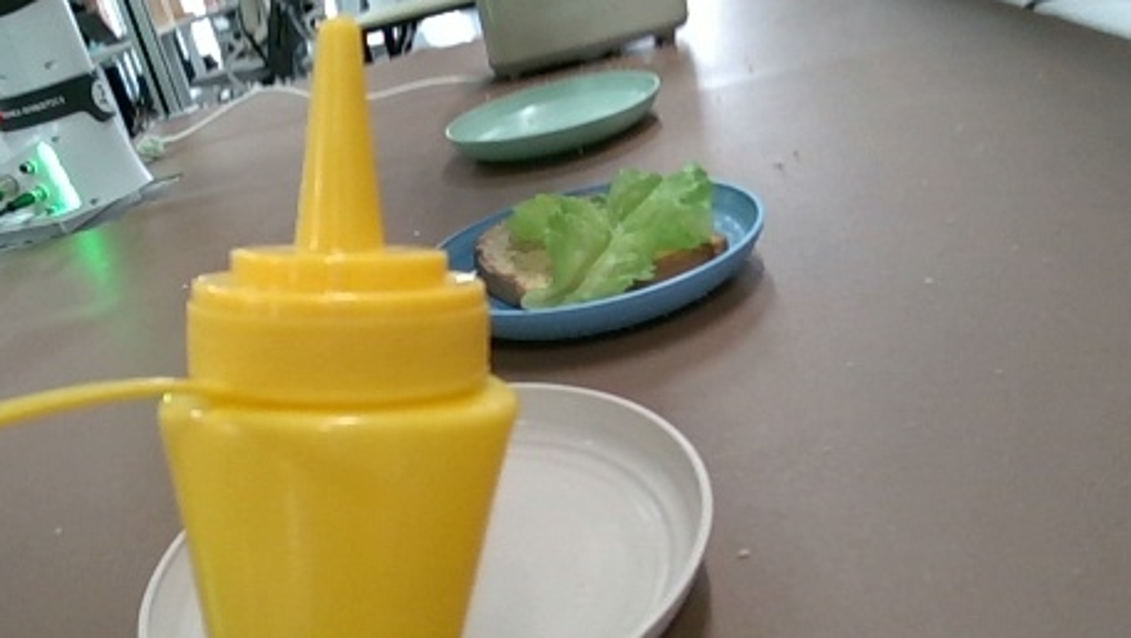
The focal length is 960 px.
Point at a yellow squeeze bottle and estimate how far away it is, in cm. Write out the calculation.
Position in the image: (336, 470)
Edges: (174, 477), (481, 536)
Apparent size = sqrt((481 - 174)**2 + (536 - 477)**2) = 313 px
True size ~ 3.6 cm
Depth = focal length * true size / apparent size = 960 * 3.6 / 313 = 11.0 cm
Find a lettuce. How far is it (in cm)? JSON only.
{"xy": [606, 242], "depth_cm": 51.2}
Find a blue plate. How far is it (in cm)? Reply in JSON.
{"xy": [737, 209], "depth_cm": 53.6}
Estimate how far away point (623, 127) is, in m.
0.823
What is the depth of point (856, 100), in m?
0.740
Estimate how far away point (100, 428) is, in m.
0.545
